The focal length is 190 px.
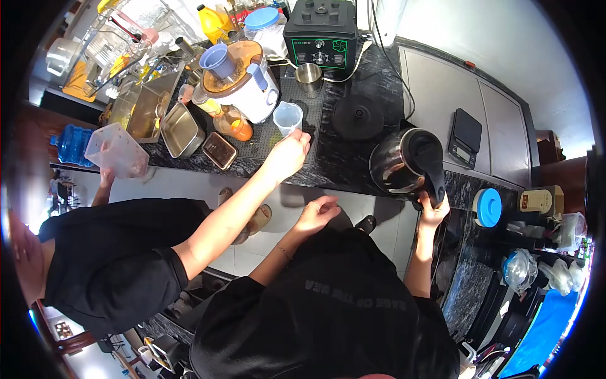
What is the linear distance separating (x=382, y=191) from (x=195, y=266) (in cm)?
49.2

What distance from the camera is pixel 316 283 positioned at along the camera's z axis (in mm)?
251

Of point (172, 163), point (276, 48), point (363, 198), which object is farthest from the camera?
point (363, 198)

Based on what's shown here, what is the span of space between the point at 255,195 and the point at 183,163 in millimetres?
457

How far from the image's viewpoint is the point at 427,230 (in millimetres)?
362

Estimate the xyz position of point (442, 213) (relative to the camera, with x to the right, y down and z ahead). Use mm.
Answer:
(303, 44, 345)

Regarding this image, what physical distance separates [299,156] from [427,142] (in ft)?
0.855

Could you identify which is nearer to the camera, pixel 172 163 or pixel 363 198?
pixel 172 163

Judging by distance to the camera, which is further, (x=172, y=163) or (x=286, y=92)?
(x=172, y=163)

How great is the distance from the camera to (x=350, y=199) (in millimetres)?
1354

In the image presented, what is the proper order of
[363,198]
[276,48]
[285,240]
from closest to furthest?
[285,240] < [276,48] < [363,198]

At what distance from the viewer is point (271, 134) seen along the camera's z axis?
576 millimetres

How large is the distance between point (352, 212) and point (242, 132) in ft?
3.386

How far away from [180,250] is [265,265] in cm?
17.8

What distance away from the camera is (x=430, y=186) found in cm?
32.0

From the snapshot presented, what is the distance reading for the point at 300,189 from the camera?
145.7 cm

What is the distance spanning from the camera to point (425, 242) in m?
0.363

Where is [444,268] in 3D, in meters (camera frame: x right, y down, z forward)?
(0.777, 0.414, 0.802)

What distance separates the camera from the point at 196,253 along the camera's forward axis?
1.003 feet

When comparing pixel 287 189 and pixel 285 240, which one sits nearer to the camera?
pixel 285 240

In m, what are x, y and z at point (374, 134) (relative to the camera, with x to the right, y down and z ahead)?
(0.209, -0.175, 0.529)

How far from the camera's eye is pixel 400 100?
0.527 meters

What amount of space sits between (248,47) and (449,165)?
68.9 cm
